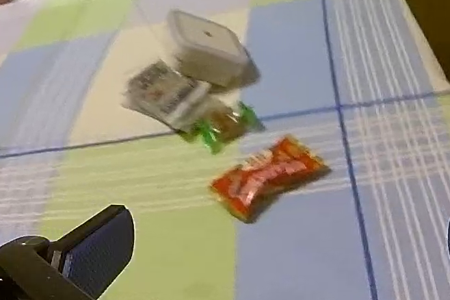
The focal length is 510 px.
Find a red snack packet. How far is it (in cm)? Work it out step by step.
Location: (283, 166)
Endpoints: (225, 204), (308, 150)
Apparent size = sqrt((308 - 225)^2 + (204 - 150)^2) = 99 px
Physical size ≈ 6.6 cm
Distance = focal length * physical size / apparent size = 510 * 6.6 / 99 = 34.0 cm
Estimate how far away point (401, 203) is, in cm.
30.2
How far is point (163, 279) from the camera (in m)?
0.283
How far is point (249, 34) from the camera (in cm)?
47.9
